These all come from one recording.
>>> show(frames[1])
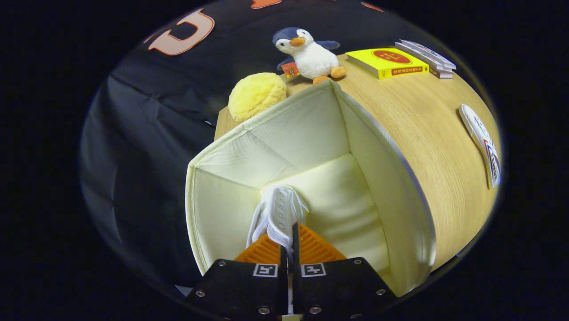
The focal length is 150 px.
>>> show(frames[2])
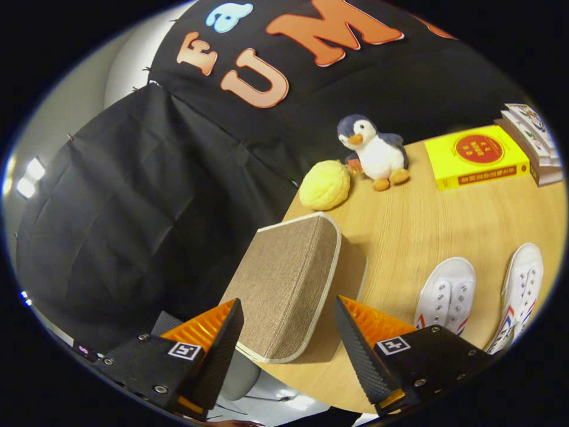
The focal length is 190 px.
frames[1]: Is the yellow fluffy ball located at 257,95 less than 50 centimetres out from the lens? yes
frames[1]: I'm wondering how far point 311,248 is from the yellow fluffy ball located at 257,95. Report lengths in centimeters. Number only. 31.6
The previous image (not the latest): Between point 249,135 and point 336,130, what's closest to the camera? point 249,135
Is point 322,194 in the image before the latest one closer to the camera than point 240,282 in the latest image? yes
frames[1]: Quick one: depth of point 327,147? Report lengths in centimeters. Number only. 19.5
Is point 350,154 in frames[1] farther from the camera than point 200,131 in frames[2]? no
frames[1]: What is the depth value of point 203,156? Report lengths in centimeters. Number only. 14.9
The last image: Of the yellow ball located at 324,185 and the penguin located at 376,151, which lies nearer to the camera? penguin
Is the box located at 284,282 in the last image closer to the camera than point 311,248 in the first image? no
